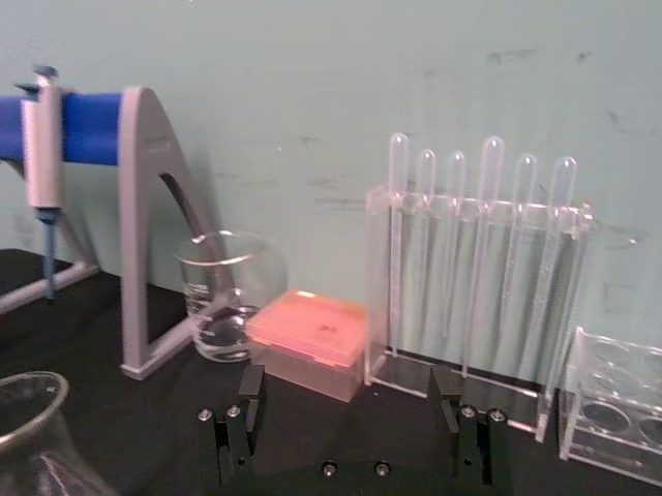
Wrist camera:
- more distant of the spot at (264,244) / the spot at (487,233): the spot at (264,244)
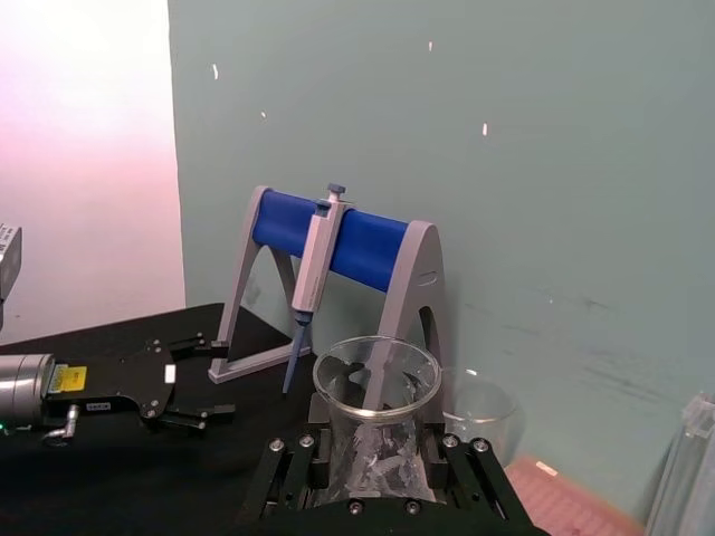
- more distant of the spot at (594,392) / the spot at (247,231): the spot at (247,231)
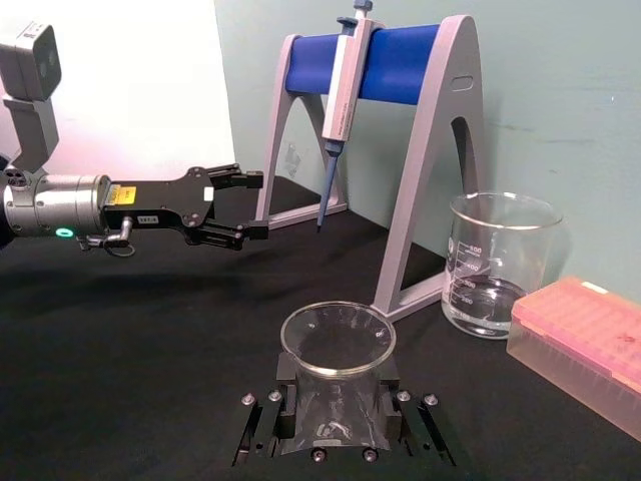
- more distant of the spot at (213,284) / the spot at (421,348): the spot at (213,284)
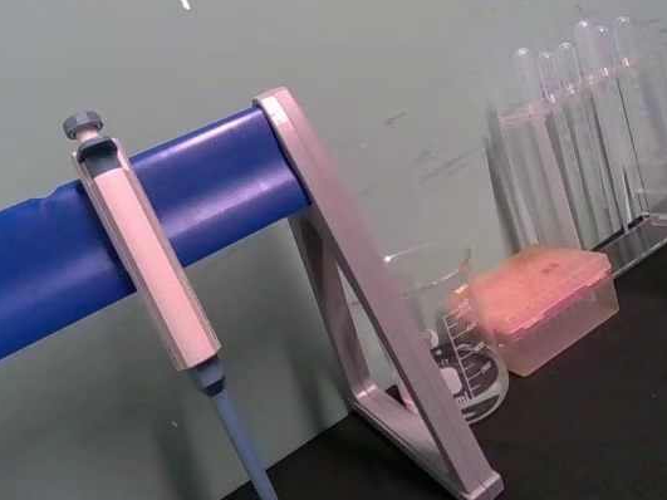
- more distant of the spot at (128,303) / the spot at (373,15): the spot at (373,15)
